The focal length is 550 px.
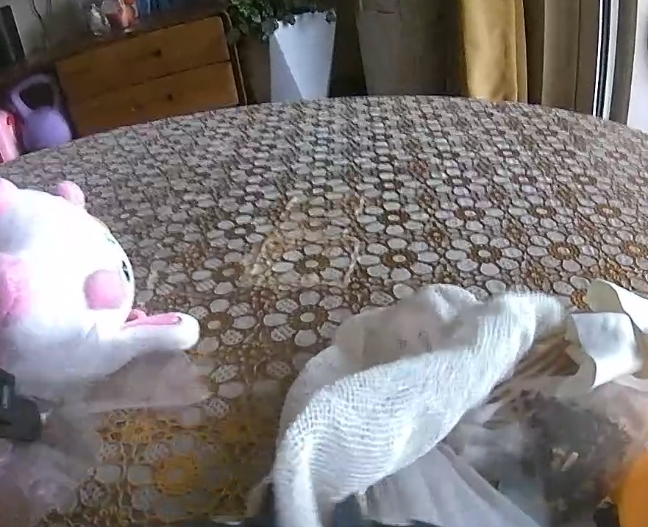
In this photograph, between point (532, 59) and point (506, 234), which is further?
point (532, 59)

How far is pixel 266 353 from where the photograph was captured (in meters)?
0.256

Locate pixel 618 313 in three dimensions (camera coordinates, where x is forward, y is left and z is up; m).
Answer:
(0.173, -0.104, -0.014)

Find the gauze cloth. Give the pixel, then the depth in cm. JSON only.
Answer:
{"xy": [396, 382], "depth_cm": 13.1}

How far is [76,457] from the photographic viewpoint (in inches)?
8.44

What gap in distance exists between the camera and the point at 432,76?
1.581m

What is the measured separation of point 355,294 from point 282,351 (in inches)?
2.05

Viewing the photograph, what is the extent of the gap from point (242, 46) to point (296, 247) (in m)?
1.398

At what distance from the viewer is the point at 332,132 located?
0.477 metres

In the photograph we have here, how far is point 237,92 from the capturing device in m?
1.603

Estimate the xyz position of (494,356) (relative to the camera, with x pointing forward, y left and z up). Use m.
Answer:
(0.147, -0.048, -0.025)

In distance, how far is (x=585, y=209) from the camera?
34.0cm

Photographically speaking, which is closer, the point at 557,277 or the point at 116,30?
the point at 557,277

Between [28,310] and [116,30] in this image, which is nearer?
[28,310]

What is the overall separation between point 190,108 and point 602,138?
4.451 ft

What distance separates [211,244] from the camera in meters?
0.345

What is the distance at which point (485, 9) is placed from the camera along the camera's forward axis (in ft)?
4.283

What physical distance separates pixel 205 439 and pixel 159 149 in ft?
1.183
